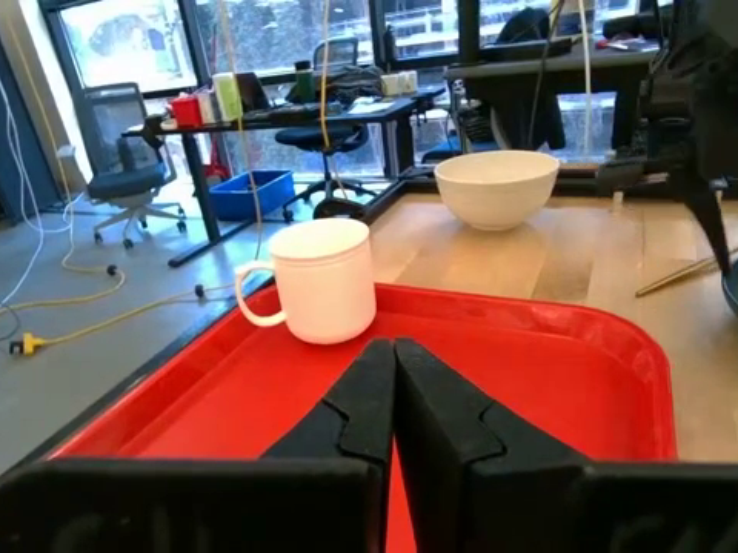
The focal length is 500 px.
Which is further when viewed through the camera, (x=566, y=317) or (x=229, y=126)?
(x=229, y=126)

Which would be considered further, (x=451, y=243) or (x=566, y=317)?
(x=451, y=243)

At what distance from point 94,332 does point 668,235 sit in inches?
97.42

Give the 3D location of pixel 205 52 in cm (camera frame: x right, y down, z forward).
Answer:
(-126.8, -172.6, 377.5)

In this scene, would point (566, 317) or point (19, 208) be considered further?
point (19, 208)

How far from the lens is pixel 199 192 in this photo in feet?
10.286

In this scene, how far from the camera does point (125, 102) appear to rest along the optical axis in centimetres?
349.0

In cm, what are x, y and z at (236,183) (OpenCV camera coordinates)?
(-96.0, -66.7, 353.7)

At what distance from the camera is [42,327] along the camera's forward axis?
2444 millimetres

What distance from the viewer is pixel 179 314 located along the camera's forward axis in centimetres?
243.4

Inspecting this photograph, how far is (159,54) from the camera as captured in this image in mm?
4004

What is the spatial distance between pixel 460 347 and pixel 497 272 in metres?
0.150

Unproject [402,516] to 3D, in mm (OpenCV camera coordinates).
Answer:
(18, 137, 282)

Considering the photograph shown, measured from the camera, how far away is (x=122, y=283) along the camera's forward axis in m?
2.839

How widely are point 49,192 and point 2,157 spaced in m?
0.466

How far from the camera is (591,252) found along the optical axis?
561mm

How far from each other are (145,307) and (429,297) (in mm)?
2397

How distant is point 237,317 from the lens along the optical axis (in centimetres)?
46.2

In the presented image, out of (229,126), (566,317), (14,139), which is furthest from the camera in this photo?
(14,139)

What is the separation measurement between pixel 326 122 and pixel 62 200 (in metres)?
3.452

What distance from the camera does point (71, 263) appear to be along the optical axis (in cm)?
323.0

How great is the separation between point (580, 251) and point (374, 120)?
1.616 m

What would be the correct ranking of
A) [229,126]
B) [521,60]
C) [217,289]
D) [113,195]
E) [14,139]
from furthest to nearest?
[14,139]
[113,195]
[217,289]
[229,126]
[521,60]
